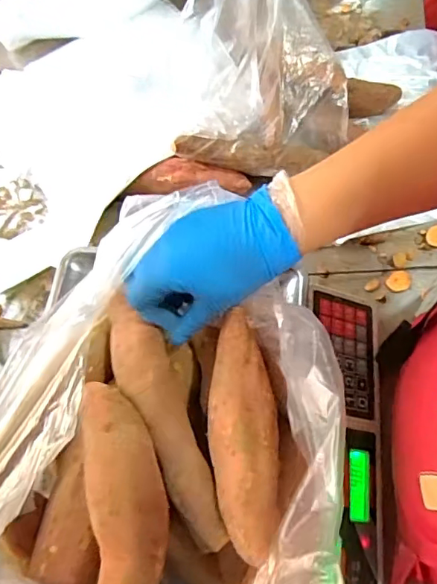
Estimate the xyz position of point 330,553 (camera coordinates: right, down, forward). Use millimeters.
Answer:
(52, 117, 232)

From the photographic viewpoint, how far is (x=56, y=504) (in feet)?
1.185

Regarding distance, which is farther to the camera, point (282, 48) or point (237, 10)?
point (237, 10)

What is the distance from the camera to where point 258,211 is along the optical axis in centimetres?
34.7

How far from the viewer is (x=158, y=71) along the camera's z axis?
0.638 m

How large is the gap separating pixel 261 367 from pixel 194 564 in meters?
0.143

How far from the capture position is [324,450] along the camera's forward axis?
27.1 centimetres

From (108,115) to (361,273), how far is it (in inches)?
15.30

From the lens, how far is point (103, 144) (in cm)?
66.3

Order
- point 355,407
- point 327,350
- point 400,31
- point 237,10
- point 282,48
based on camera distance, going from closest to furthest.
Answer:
1. point 327,350
2. point 355,407
3. point 282,48
4. point 237,10
5. point 400,31

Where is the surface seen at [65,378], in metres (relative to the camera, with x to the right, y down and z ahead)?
(-0.098, 0.054, 0.341)

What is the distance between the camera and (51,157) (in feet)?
2.201

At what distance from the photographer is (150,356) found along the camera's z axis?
0.384m

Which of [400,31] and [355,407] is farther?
[400,31]

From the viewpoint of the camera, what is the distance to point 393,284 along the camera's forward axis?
0.566 m

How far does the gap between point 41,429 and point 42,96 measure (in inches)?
20.85

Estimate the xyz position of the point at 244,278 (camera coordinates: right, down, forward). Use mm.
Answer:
(20, -11, 353)

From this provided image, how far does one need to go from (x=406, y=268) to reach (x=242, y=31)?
0.379 meters

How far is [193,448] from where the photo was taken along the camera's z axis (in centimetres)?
36.0

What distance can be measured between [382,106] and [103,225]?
39.2cm

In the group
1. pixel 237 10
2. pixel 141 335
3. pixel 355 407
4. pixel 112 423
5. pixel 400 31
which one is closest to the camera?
pixel 112 423

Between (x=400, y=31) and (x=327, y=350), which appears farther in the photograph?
(x=400, y=31)

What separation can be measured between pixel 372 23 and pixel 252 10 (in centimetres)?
21.7
